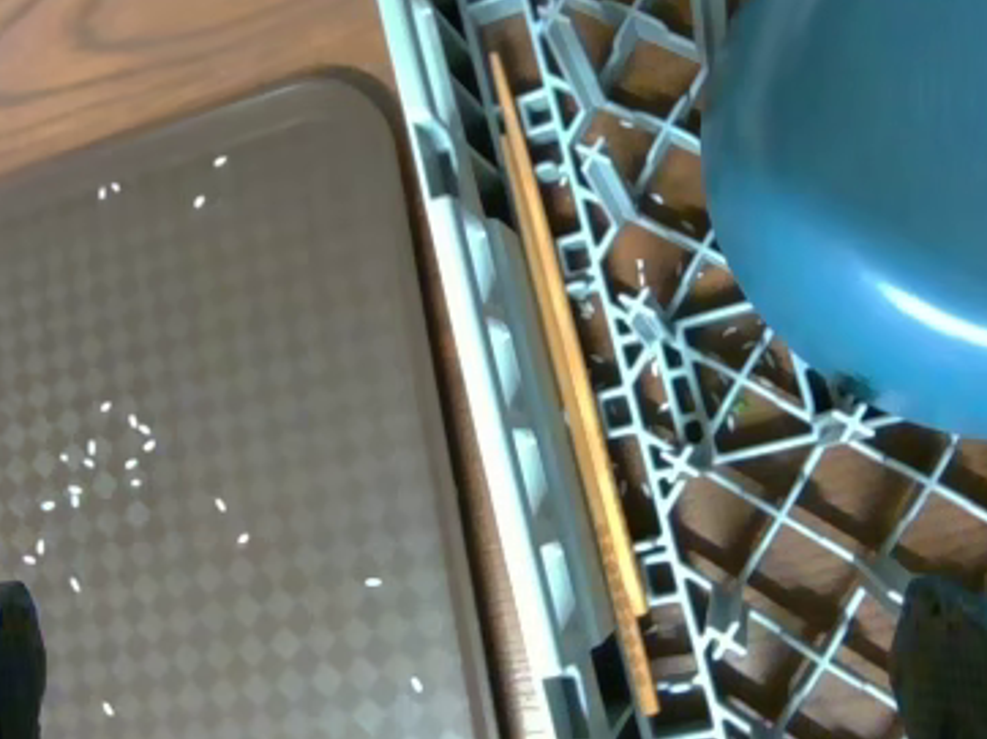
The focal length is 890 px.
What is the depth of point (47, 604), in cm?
44.0
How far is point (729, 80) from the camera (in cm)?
28.6
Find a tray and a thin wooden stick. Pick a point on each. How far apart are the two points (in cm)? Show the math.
Tray: pixel (175, 445), depth ≈ 43.0 cm
Thin wooden stick: pixel (522, 184), depth ≈ 36.9 cm
Offset across the image ≈ 20.2 cm
Depth offset = 43.0 − 36.9 = 6.1 cm
Total distance = √(offset across the image² + depth offset²) = √(20.2² + 6.1²) = 21.1 cm
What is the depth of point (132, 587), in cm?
42.7
